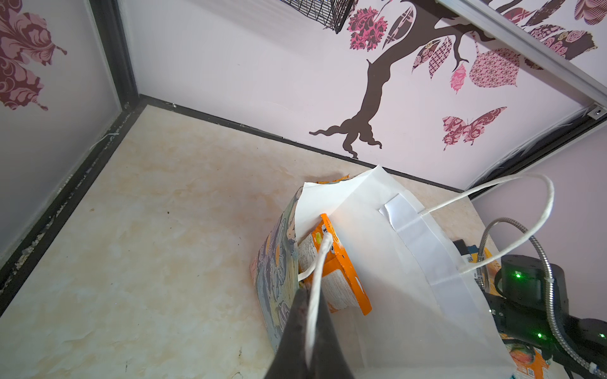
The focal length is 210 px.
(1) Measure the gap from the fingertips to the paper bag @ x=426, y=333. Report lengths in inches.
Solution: Estimated at 9.1 inches.
